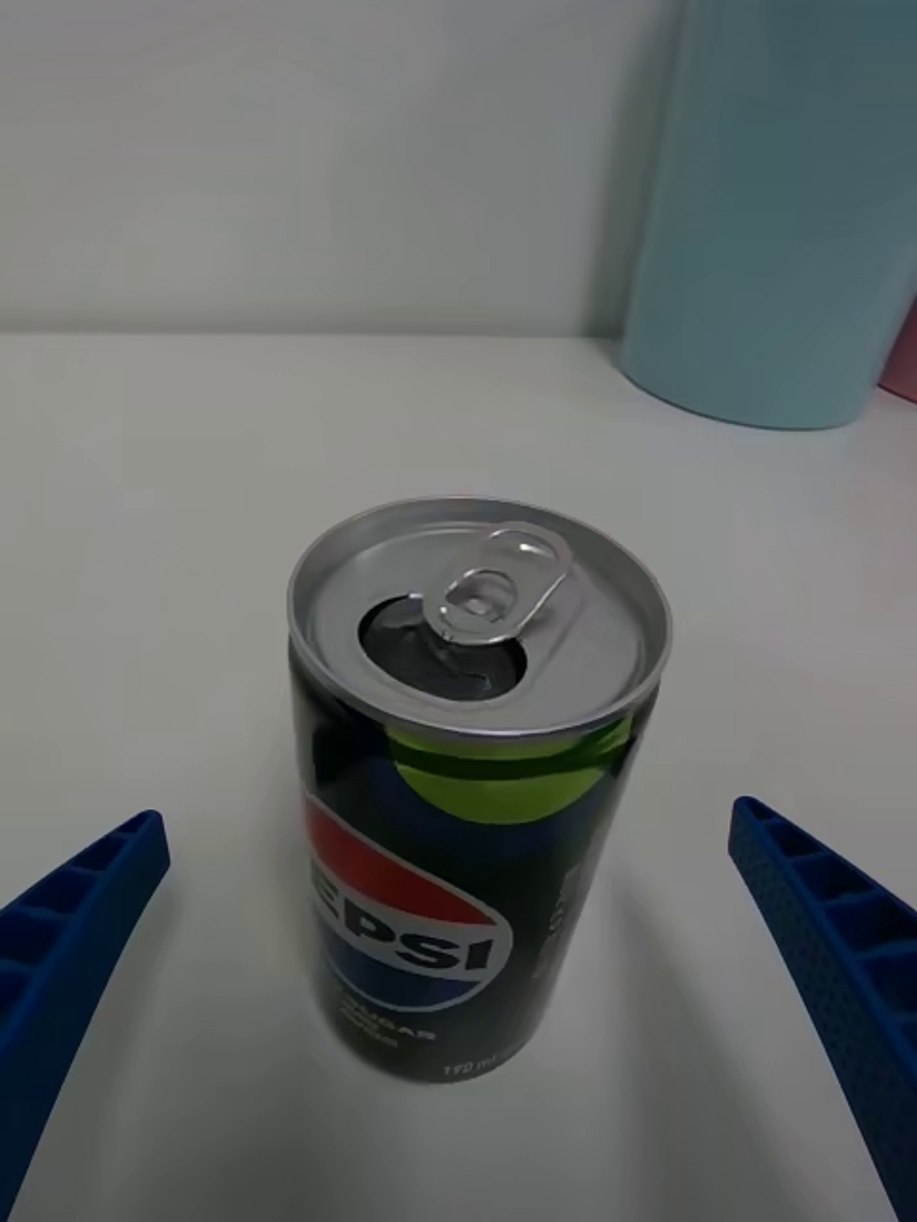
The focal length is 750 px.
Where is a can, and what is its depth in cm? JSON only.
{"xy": [469, 722], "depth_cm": 8.7}
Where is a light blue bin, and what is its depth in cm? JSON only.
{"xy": [782, 243], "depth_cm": 35.8}
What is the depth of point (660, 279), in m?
0.409
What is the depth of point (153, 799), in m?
0.190
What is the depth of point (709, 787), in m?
0.205
